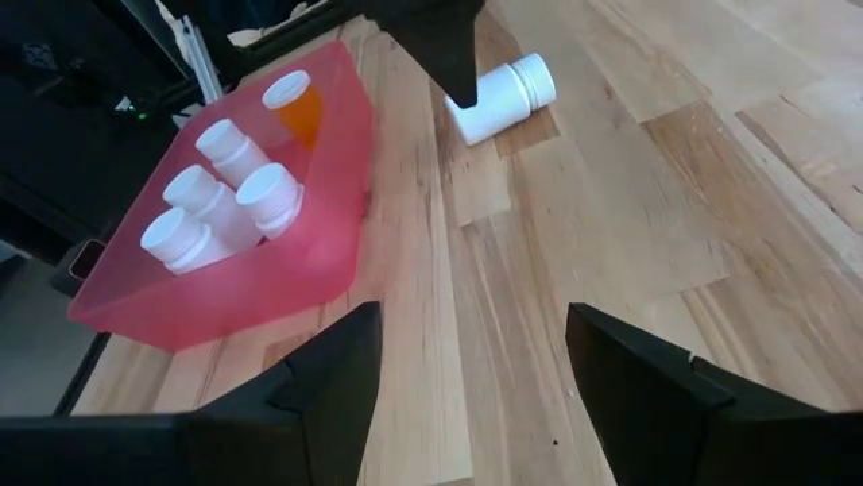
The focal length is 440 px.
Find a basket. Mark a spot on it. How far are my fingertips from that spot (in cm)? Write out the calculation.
Where the fingertips would meet: at (482, 318), depth ≈ 10.9 cm
Basket: at (325, 191), depth ≈ 27.6 cm
Ahead = object depth − fingertip depth = 27.6 − 10.9 = 16.7 cm
Right of the fingertips ≈ -8.3 cm
Down from the fingertips ≈ -5.2 cm
Distance = √(ahead² + right² + down²) = √(16.7² + (-8.3)² + (-5.2)²) = 19.4 cm
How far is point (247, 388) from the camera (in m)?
0.07
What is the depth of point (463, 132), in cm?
30.6
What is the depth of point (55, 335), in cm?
220.7
